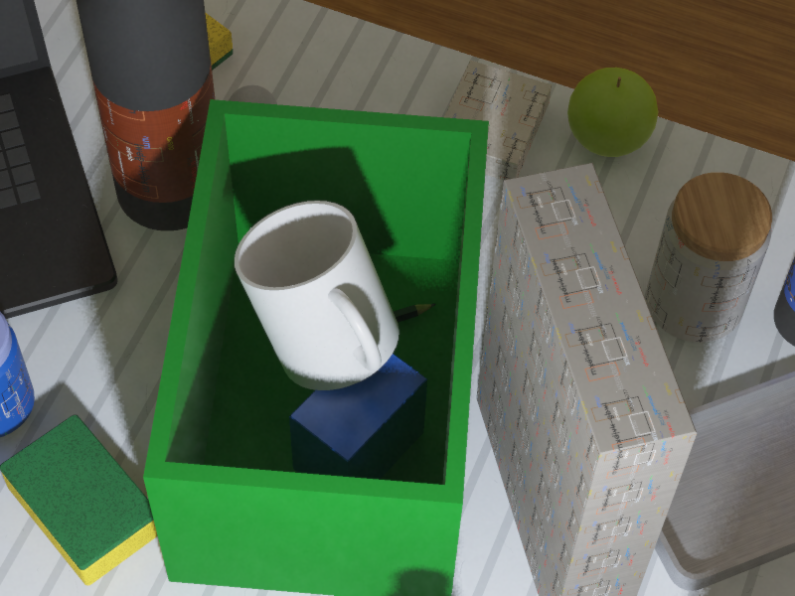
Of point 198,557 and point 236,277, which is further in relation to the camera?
point 236,277

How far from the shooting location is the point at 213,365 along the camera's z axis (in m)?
1.264

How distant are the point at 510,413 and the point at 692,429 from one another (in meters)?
0.232

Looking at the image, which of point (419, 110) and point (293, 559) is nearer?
point (293, 559)

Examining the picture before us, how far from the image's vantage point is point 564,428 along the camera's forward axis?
1.023m

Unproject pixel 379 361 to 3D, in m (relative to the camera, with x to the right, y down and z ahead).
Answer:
(-0.012, 0.042, 1.139)

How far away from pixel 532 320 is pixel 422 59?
472 mm

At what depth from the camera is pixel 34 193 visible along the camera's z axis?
1.367 m

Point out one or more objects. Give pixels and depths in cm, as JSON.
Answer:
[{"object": "jar", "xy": [709, 256], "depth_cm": 122.1}]

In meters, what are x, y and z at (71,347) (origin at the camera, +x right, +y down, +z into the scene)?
(-0.250, 0.038, 1.308)

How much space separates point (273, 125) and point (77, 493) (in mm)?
296

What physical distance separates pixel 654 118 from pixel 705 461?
290 millimetres

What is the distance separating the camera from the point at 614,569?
111.3 centimetres

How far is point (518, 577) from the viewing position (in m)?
1.216

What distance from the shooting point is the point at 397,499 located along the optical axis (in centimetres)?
106.1

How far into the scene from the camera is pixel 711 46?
234.3 centimetres

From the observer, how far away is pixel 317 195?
1292mm

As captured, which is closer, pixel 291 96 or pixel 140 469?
pixel 140 469
